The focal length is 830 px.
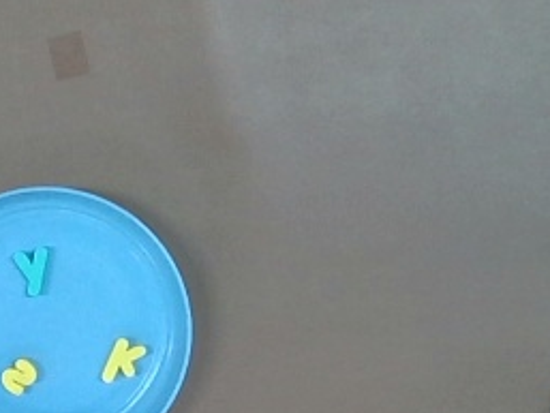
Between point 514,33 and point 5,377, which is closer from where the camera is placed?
point 5,377

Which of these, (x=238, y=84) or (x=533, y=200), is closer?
(x=238, y=84)

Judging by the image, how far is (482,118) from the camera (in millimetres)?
615

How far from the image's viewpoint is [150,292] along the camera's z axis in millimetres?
571

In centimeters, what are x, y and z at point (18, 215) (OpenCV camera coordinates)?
(-17.7, 0.6, 55.3)

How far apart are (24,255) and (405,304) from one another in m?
0.272

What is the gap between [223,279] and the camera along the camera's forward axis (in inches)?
23.15

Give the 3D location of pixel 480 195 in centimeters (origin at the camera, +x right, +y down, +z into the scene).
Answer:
(14.1, -0.7, 61.7)

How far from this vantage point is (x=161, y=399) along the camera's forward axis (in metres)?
0.565

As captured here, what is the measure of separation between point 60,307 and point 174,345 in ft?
0.275

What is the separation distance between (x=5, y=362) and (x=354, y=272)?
0.255 m

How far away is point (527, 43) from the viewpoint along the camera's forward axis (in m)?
0.618

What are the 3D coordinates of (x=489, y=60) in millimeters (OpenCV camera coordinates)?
(145, -100, 614)

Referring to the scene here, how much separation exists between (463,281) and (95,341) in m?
0.265

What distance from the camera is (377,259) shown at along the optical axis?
0.607 m

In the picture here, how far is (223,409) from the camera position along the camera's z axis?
0.592 m

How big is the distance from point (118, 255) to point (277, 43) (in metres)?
0.183

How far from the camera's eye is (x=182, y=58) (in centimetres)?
57.6

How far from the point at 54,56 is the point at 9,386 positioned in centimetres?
23.2

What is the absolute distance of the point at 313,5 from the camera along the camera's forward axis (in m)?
0.590

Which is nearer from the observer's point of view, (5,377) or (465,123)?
(5,377)
